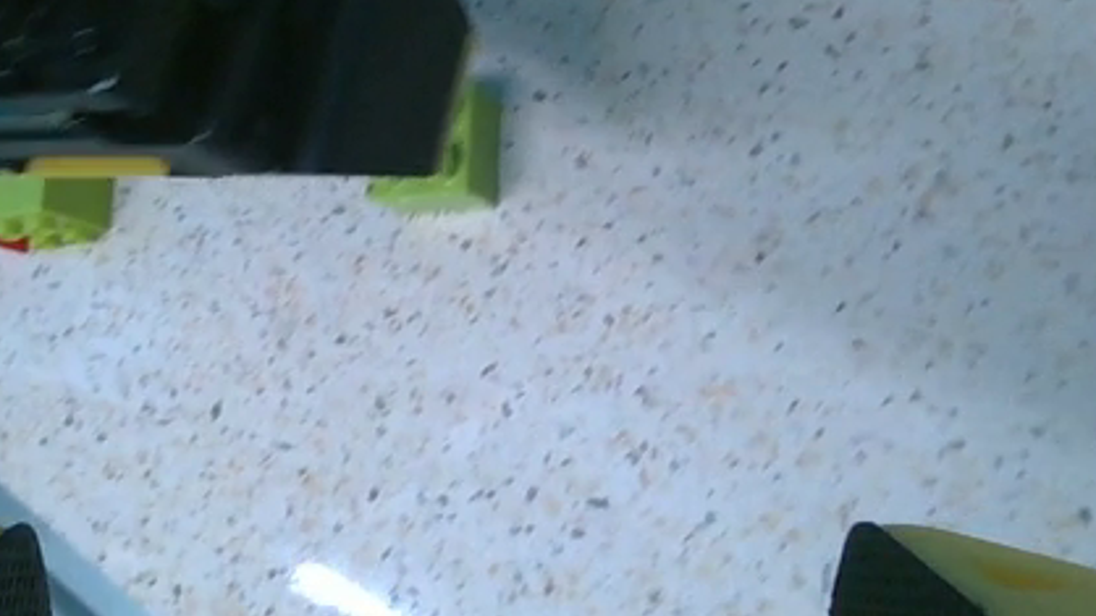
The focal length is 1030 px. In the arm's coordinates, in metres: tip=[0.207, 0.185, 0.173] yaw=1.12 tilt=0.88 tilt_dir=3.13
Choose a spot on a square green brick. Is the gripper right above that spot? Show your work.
Square green brick: pixel (465, 184)
Going straight down, the gripper lands at: (777, 545)
Offset right in the picture ≈ -0.067 m
Offset up in the picture ≈ 0.092 m
Picture right, in the arm's axes = (cos(yaw), sin(yaw)) = (cos(1.12), sin(1.12)) = (0.436, 0.900)
Picture up, in the arm's axes = (-sin(yaw), cos(yaw)) = (-0.900, 0.436)
Move = offset right × picture right + offset up × picture up = -0.067 × (0.436, 0.900) + 0.092 × (-0.900, 0.436) = (-0.112, -0.020) m
Goal = tip + move = (0.207, 0.185) + (-0.112, -0.020) = (0.095, 0.165) m
Distance to move = √((-0.112)² + (-0.020)²) = 0.114 m
Lined up (within 0.02 m)? 0.114 ≥ 0.02, so no
